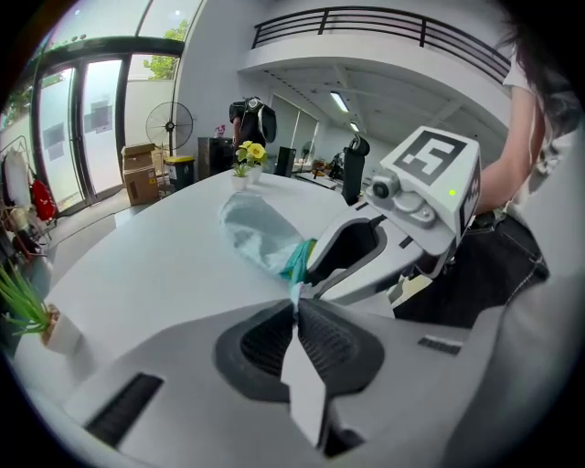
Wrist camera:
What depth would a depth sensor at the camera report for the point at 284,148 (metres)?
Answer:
roughly 3.69 m
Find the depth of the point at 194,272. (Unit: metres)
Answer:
roughly 0.17 m
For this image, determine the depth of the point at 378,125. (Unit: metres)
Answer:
roughly 3.41 m
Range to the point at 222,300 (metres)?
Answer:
roughly 0.16 m
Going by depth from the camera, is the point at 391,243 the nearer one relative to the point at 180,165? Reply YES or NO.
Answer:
YES
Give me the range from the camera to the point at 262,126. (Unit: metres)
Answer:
roughly 1.42 m
